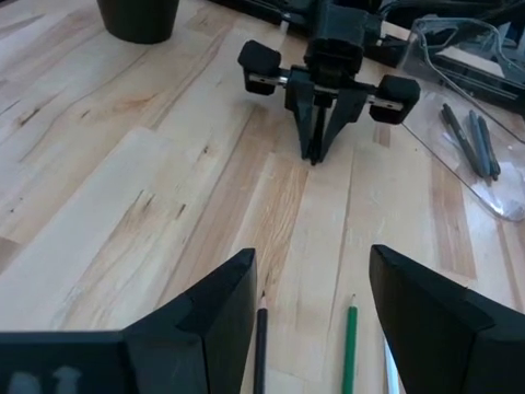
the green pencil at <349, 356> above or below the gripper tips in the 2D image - below
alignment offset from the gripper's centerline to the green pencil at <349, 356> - 1.5 in to the right, then 5.1 in down
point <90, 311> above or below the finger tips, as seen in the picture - below
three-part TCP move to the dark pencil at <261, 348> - 0.9 in to the left, then 4.6 in down, then 3.5 in forward
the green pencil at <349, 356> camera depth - 9.6 in
